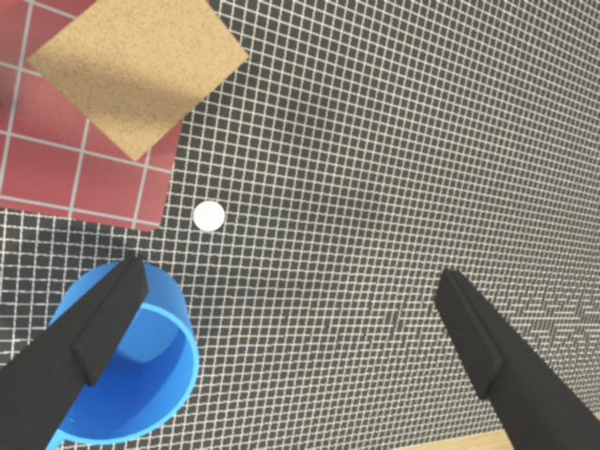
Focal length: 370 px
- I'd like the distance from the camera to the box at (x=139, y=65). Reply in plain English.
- In camera coordinates, the box at (x=139, y=65) has a depth of 0.192 m.
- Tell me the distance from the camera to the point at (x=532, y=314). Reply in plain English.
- The point at (x=532, y=314) lies at roughly 0.483 m from the camera.
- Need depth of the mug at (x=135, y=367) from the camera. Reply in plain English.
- The mug at (x=135, y=367) appears at a camera distance of 0.290 m.
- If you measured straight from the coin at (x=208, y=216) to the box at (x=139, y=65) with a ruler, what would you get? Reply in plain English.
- The 3D distance between the coin at (x=208, y=216) and the box at (x=139, y=65) comes to 0.128 m.
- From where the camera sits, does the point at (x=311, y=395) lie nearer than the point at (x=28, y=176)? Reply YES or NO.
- NO.
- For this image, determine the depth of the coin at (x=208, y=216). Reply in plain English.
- The distance from the camera to the coin at (x=208, y=216) is 0.294 m.
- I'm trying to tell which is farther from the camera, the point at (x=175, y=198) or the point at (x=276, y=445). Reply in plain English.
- Comparing the point at (x=276, y=445) and the point at (x=175, y=198), the more distant object is the point at (x=276, y=445).
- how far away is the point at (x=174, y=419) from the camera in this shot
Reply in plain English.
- From the lens, the point at (x=174, y=419) is about 0.319 m away.
